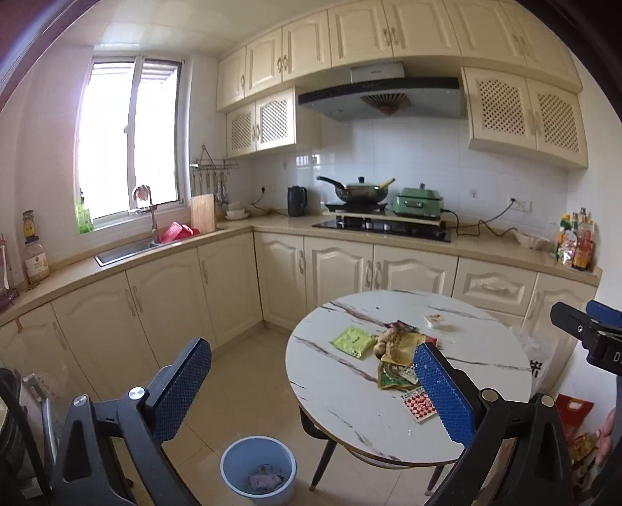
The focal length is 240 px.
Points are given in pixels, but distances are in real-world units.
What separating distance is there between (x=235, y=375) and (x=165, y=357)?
44.5 cm

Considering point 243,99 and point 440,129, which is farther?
point 243,99

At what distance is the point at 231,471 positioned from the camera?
660 mm

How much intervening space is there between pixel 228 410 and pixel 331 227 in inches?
45.51

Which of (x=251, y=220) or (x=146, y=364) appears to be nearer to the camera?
(x=146, y=364)

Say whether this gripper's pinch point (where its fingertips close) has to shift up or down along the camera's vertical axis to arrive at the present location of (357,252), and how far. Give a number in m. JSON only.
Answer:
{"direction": "up", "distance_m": 0.141}

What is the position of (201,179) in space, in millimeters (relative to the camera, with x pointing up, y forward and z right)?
(792, 1881, -975)

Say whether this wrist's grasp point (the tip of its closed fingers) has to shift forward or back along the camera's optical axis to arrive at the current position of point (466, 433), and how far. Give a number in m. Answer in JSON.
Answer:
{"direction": "back", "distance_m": 0.071}

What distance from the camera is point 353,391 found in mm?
360

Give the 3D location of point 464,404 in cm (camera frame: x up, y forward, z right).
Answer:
(-4.5, 6.6, 5.1)

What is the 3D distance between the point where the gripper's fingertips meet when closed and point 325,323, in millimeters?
438

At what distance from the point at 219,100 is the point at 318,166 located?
1.152m

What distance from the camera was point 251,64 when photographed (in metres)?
1.476

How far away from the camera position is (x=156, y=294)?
1.147 metres

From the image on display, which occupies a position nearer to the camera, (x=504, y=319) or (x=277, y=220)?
(x=504, y=319)

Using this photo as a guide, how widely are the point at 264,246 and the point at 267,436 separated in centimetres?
118.1

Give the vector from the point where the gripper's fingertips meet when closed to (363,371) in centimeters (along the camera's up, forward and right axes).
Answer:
(-13.6, 27.4, 8.2)

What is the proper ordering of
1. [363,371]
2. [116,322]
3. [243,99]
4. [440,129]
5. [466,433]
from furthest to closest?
[243,99], [440,129], [116,322], [363,371], [466,433]

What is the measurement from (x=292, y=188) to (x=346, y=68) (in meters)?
1.034

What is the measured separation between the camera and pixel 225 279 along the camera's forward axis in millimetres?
1558

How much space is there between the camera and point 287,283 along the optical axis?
166.9 centimetres

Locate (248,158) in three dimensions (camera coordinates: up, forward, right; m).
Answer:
(1.093, 2.185, -0.651)

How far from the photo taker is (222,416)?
106.8cm

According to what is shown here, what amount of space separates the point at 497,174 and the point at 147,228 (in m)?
2.440

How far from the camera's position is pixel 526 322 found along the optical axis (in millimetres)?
885

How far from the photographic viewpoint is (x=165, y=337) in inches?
48.00

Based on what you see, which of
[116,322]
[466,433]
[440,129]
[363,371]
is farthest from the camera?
[440,129]
